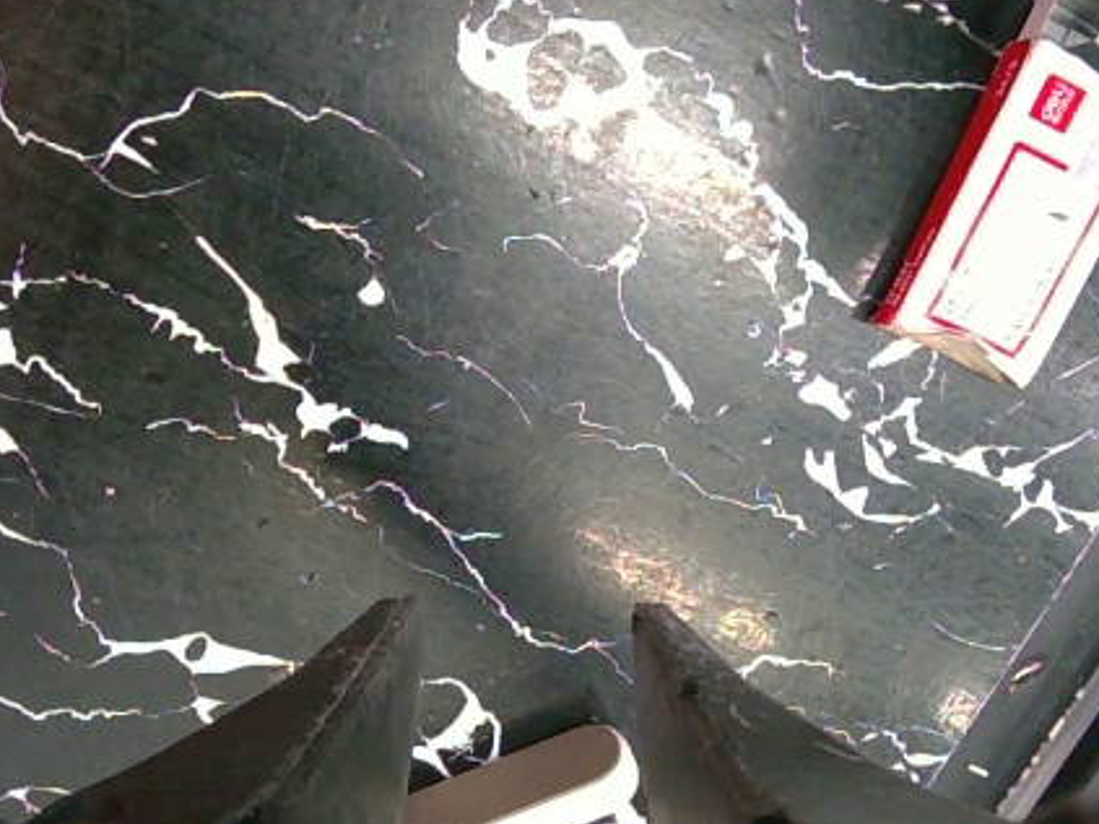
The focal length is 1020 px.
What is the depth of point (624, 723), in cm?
26.8
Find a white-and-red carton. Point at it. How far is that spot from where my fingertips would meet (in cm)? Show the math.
Where the fingertips would meet: at (523, 627), depth ≈ 14.9 cm
White-and-red carton: at (1048, 162), depth ≈ 22.4 cm
Ahead = object depth − fingertip depth = 22.4 − 14.9 = 7.5 cm
Right of the fingertips ≈ 11.6 cm
Down from the fingertips ≈ -9.4 cm
Distance = √(ahead² + right² + down²) = √(7.5² + 11.6² + (-9.4)²) = 16.7 cm
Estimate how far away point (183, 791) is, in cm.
7.8
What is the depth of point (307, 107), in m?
0.215
